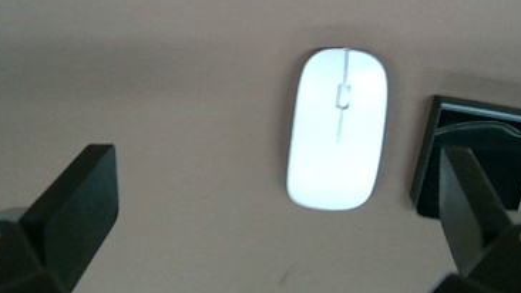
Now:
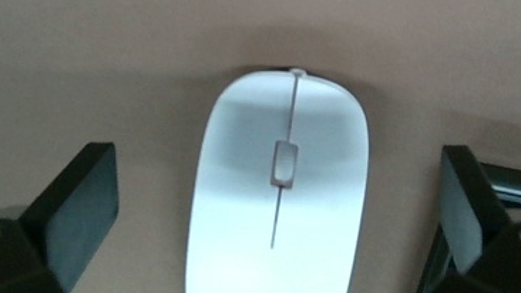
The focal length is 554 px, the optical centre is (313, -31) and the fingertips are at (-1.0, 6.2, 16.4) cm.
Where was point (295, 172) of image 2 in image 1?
[350, 100]
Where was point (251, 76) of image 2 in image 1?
[321, 52]
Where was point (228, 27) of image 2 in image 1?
[307, 28]
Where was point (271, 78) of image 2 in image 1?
[332, 53]
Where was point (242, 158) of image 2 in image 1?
[321, 95]
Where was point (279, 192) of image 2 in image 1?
[341, 111]
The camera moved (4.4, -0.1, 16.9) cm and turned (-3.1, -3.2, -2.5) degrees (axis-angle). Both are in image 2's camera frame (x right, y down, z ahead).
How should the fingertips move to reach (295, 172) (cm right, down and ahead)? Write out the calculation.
Match in image 1: (350, 100)
Lens distortion: small
Without the rotation = (350, 100) rotated by (3.1, 3.2, 2.5) degrees = (376, 71)
Disparity in y = 71 - 172 = -101 px
Pixels from centre = 71 - (-31) = 102 px
Depth = (focal length × move down - pixels from centre × move ahead) / disparity = (554 × (-0.1) - 102 × 16.9) / (-101) = (-55.4 - 1723.8) / (-101) = -1779.2 / (-101) = 17.6 cm
Right of the camera = (x - centre x) × depth / focal length = (295 - 313) × 17.6 / 554 = -0.6 cm
Down from the camera = (y - centre y) × depth / focal length = (172 - (-31)) × 17.6 / 554 = 6.4 cm
From the fingertips = (right, down, depth) - fingertips = (-0.6, 6.4, 17.6) - (-1.0, 6.2, 16.4) = (0.4, 0.2, 1.2) cm
Between the fingers? maybe
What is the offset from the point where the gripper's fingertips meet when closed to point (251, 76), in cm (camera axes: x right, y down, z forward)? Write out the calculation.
Match in image 1: (321, 52)
Lens distortion: small
Without the rotation = (321, 52) rotated by (3.1, 3.2, 2.5) degrees = (349, 23)
Disparity in x = 349 - 251 = 98 px
Pixels from centre = 349 - 313 = 36 px
Depth = (focal length × move right - pixels from centre × move ahead) / disparity = (554 × 4.4 - 36 × 16.9) / 98 = (2437.6 - 608.4) / 98 = 1829.2 / 98 = 18.7 cm
Right of the camera = (x - centre x) × depth / focal length = (251 - 313) × 18.7 / 554 = -2.1 cm
Down from the camera = (y - centre y) × depth / focal length = (76 - (-31)) × 18.7 / 554 = 3.6 cm
From the fingertips = (right, down, depth) - fingertips = (-2.1, 3.6, 18.7) - (-1.0, 6.2, 16.4) = (-1.1, -2.6, 2.3) cm
Between the fingers? no
